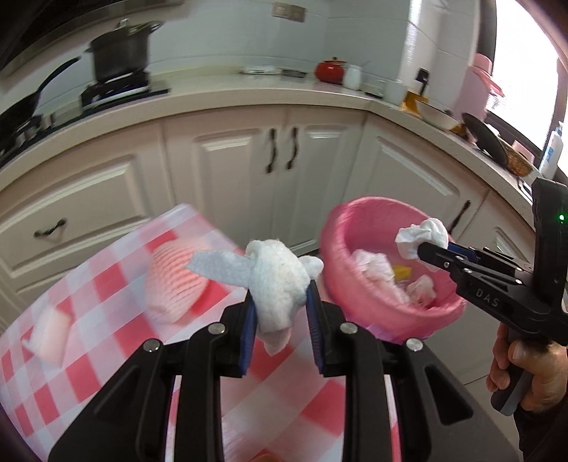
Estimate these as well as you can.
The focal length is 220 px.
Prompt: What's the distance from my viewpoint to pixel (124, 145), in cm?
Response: The camera is 33.6 cm from pixel (124, 145).

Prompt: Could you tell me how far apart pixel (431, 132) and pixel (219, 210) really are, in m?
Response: I get 0.615 m.

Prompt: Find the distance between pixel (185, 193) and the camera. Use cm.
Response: Pixel (185, 193) sits about 50.4 cm away.

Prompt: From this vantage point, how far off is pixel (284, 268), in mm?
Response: The depth is 113 mm.

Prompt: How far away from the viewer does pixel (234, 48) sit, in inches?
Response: It's 27.8 in away.

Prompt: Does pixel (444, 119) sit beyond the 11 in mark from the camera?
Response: Yes

